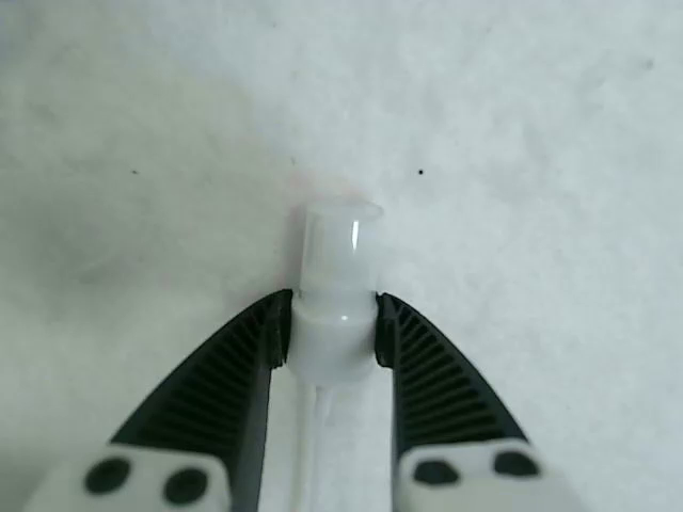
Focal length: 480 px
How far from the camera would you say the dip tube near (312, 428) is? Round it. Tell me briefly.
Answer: About 6 inches.
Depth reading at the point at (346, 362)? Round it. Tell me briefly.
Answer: Its depth is about 5 inches.
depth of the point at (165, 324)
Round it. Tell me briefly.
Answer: I'd estimate 6 inches.
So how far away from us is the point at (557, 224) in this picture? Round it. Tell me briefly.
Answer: The camera is 6 inches from the point at (557, 224).
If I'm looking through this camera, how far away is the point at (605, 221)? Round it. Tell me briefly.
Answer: Roughly 6 inches.
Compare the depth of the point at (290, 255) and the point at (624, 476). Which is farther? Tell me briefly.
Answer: The point at (624, 476).
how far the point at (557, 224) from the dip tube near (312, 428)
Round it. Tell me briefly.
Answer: I get 4 inches.
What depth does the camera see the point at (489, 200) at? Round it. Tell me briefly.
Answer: Close to 5 inches.
